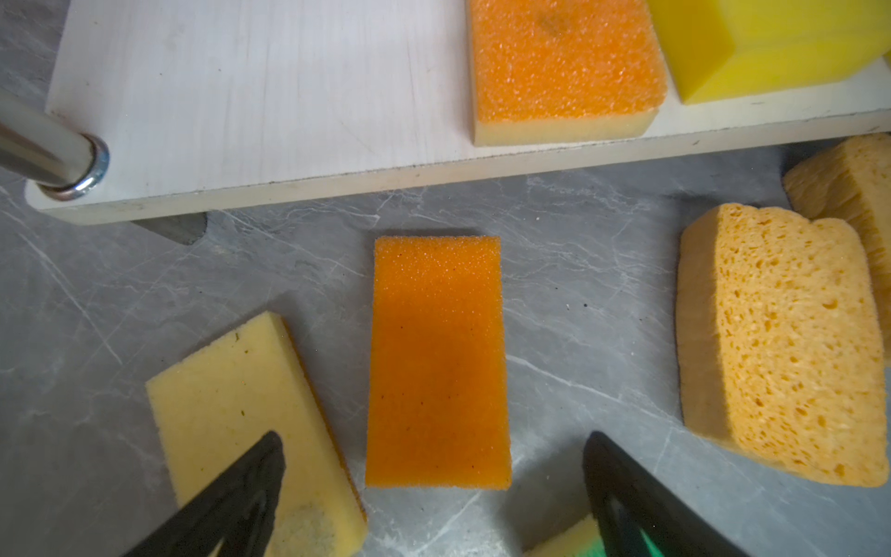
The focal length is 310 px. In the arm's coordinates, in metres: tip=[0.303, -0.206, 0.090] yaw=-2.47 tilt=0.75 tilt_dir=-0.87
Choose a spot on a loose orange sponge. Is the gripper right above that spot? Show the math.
Loose orange sponge: at (437, 361)
Going straight down, the gripper lands at: (434, 423)
Error right in the image ≈ 0.001 m
Error up in the image ≈ 0.027 m
Image right, in the arm's axes = (cos(yaw), sin(yaw)) = (cos(-2.47), sin(-2.47)) = (-0.783, -0.622)
Image up, in the arm's axes = (-sin(yaw), cos(yaw)) = (0.622, -0.783)
Move = error right * image right + error up * image up = 0.001 * (-0.783, -0.622) + 0.027 * (0.622, -0.783) = (0.016, -0.022) m
Goal = tip + move = (0.303, -0.206) + (0.016, -0.022) = (0.319, -0.228) m
Distance to move = sqrt(0.016^2 + (-0.022)^2) = 0.027 m
Lined up (within 0.02 m)? 0.027 >= 0.02, so no
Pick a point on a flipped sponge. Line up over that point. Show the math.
Flipped sponge: at (231, 414)
Going straight down, the gripper lands at: (434, 423)
Error right in the image ≈ -0.099 m
Error up in the image ≈ 0.004 m
Image right, in the arm's axes = (cos(yaw), sin(yaw)) = (cos(-2.47), sin(-2.47)) = (-0.783, -0.622)
Image up, in the arm's axes = (-sin(yaw), cos(yaw)) = (0.622, -0.783)
Move = error right * image right + error up * image up = -0.099 * (-0.783, -0.622) + 0.004 * (0.622, -0.783) = (0.080, 0.058) m
Goal = tip + move = (0.303, -0.206) + (0.080, 0.058) = (0.383, -0.148) m
Distance to move = sqrt(0.080^2 + 0.058^2) = 0.099 m
Lined up already (within 0.02 m)? 0.099 >= 0.02, so no
